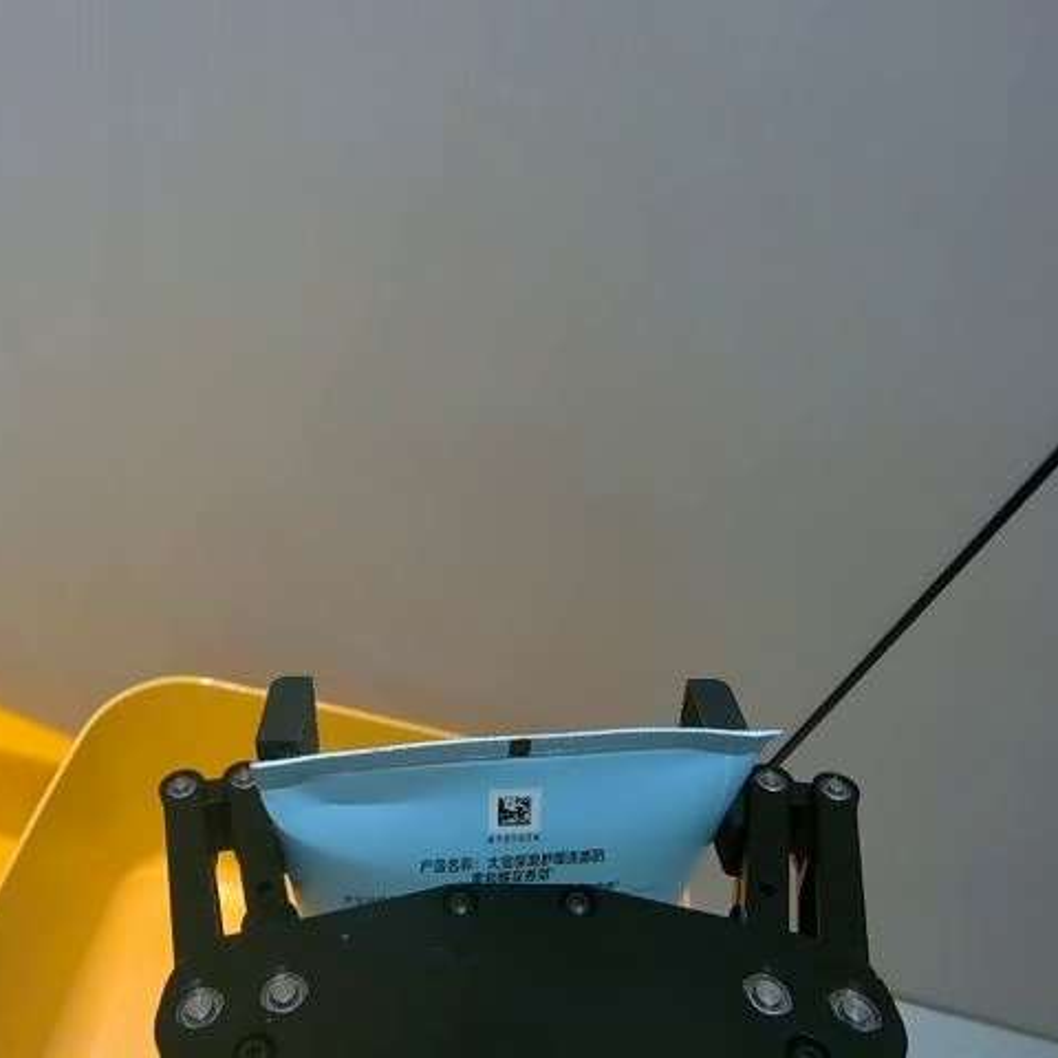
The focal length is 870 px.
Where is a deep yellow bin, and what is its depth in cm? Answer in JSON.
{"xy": [69, 959], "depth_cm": 30.3}
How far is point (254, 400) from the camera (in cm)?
23.6
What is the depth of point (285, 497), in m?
0.257
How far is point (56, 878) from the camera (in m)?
0.273
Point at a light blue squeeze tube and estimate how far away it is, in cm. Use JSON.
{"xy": [611, 810], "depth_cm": 13.0}
